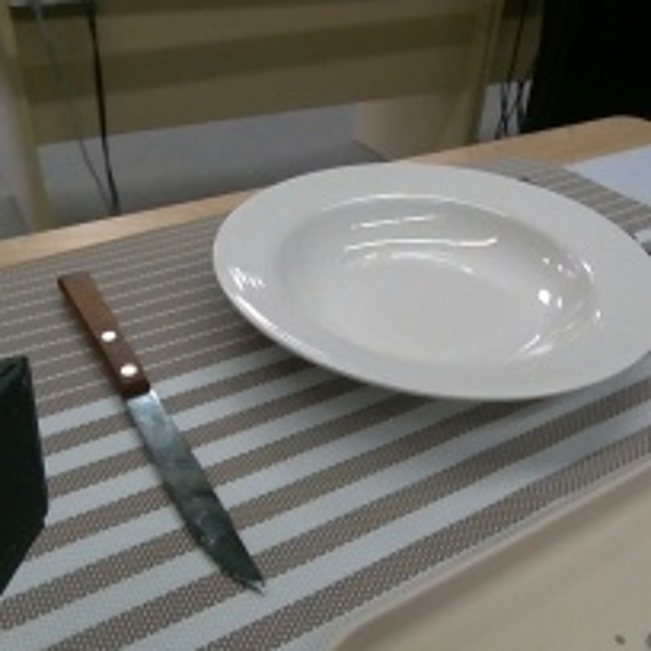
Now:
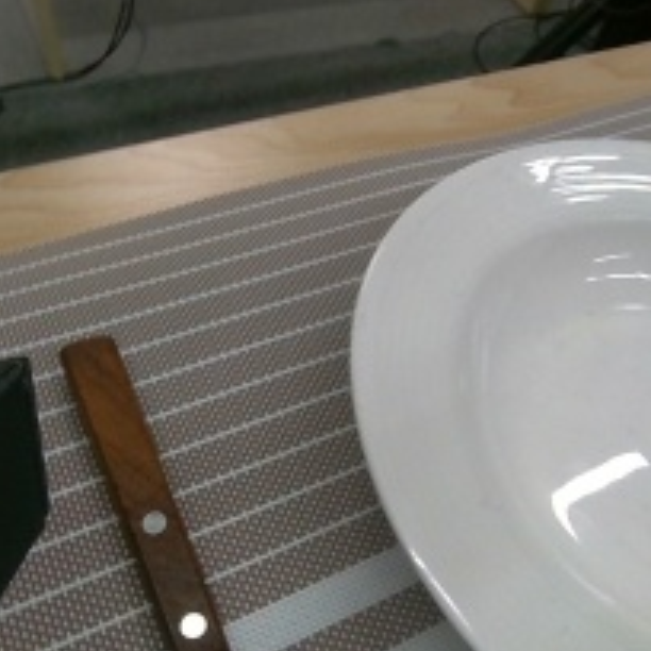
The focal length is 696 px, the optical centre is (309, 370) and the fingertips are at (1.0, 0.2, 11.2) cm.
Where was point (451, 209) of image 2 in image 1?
[269, 199]
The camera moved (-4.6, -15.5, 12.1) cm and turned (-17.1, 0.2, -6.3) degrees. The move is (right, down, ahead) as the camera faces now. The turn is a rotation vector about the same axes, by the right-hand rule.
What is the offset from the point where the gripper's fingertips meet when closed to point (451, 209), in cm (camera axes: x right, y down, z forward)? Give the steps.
Same point in image 1: (269, 199)
Lens distortion: small
Without the rotation = (269, 199) rotated by (17.1, -0.2, 6.3) degrees = (295, -50)
Disparity in y = -50 - 209 = -259 px
Pixels from centre = -50 - 370 = -420 px
Depth = (focal length * move down - pixels from centre * move ahead) / disparity = (696 * (-15.5) - (-420) * 12.1) / (-259) = (-10788 - (-5082)) / (-259) = -5706 / (-259) = 22.0 cm
Right of the camera = (x - centre x) * depth / focal length = (451 - 309) * 22.0 / 696 = 4.5 cm
Down from the camera = (y - centre y) * depth / focal length = (209 - 370) * 22.0 / 696 = -5.1 cm
Offset = (right, down, depth) - fingertips = (4.5, -5.1, 22.0) - (1.0, 0.2, 11.2) = (3.5, -5.3, 10.8) cm
Between the fingers? no
